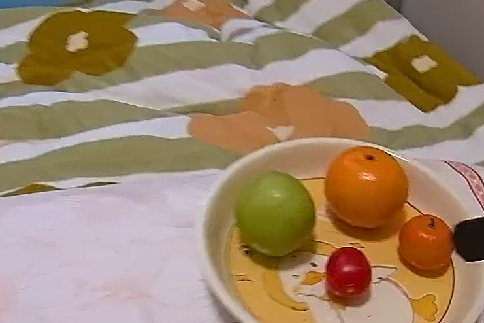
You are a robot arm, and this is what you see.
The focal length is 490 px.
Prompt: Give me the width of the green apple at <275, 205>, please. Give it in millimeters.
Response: ~53 mm.

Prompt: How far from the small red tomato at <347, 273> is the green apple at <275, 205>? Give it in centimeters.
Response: ~6.2 cm.

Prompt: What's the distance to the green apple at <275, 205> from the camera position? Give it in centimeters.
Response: ~29.9 cm.

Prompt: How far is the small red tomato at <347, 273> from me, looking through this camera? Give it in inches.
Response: ~11.2 in.

